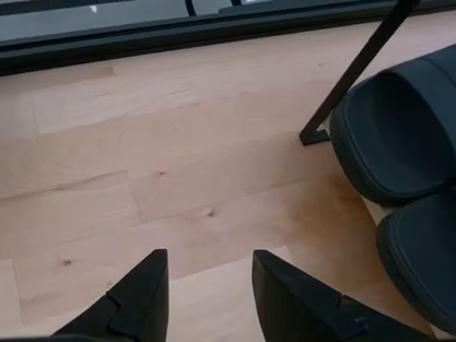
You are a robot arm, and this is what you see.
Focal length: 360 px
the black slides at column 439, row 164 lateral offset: right: 15.9 cm
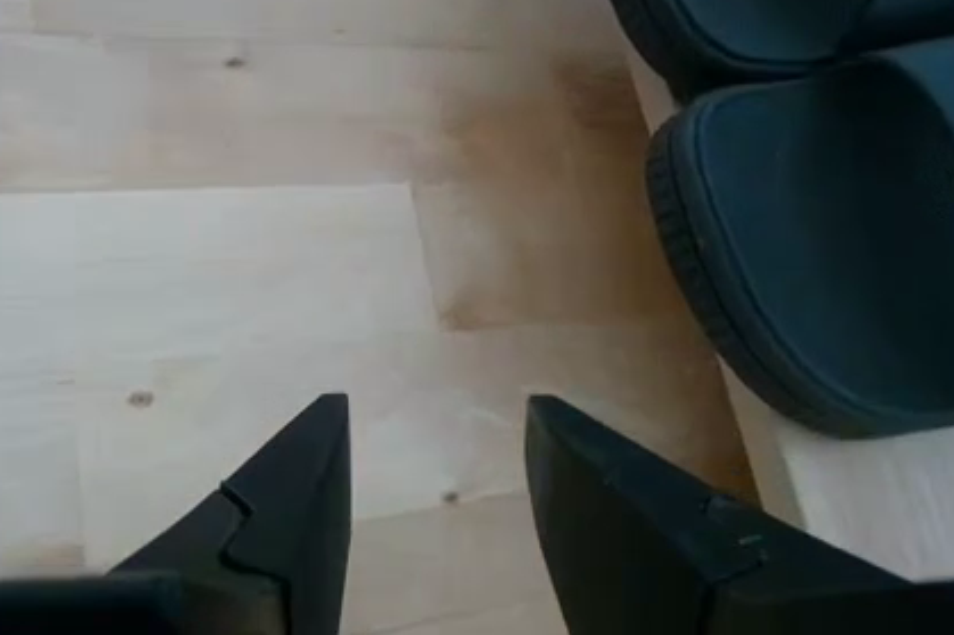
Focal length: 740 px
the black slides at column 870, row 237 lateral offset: right: 10.7 cm
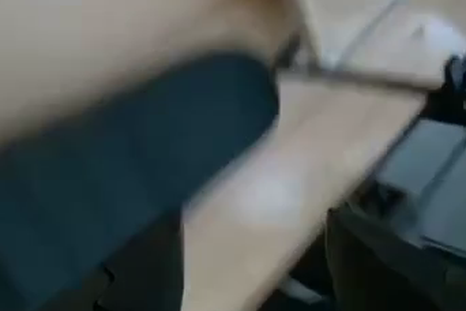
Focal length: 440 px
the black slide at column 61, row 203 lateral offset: left: 9.2 cm
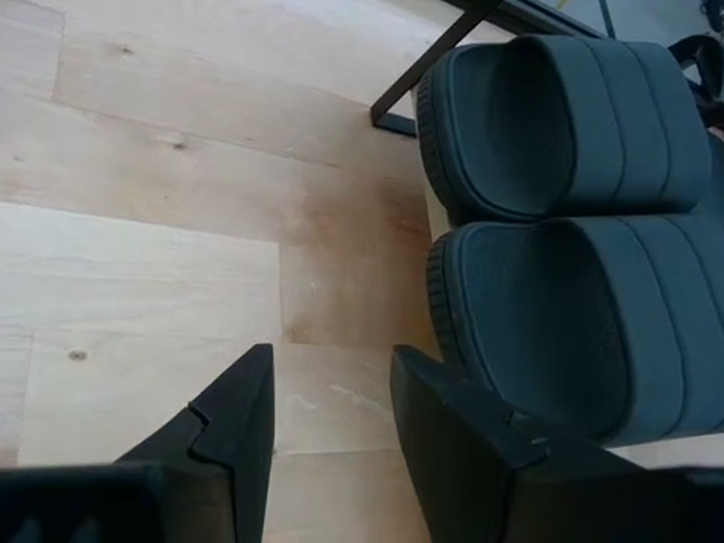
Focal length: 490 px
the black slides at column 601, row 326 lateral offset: right: 10.5 cm
